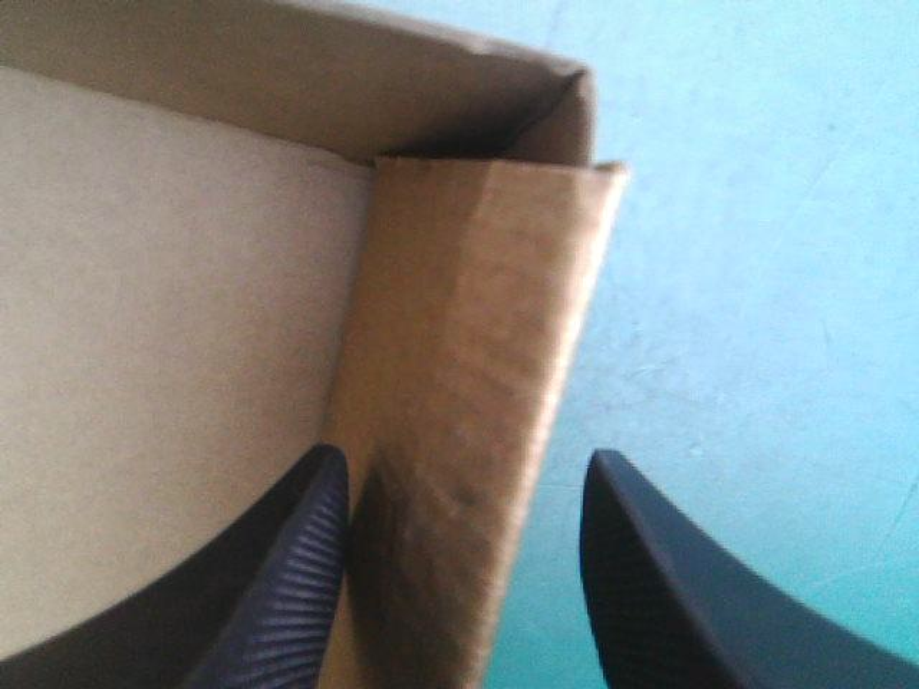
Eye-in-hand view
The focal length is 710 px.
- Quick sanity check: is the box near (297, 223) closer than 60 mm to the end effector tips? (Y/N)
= N
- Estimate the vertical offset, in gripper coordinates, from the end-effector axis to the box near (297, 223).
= up by 32 mm
